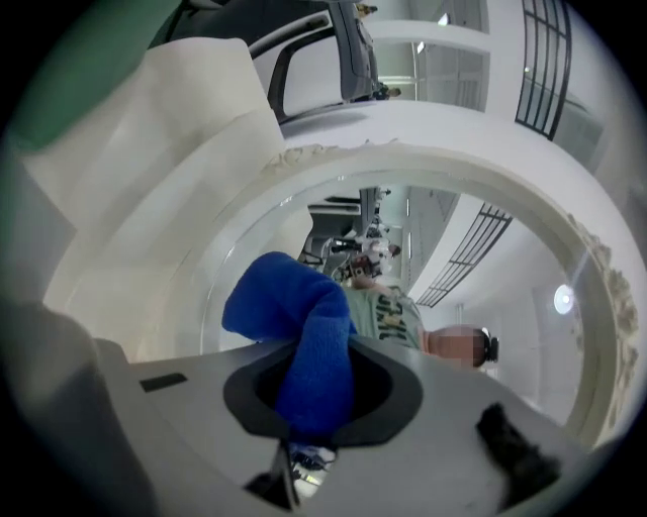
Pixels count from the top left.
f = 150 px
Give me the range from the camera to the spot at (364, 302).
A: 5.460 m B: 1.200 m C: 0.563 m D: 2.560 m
C
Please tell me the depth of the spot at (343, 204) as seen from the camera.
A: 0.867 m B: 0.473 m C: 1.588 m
A
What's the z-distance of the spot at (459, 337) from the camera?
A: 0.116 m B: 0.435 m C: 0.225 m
B
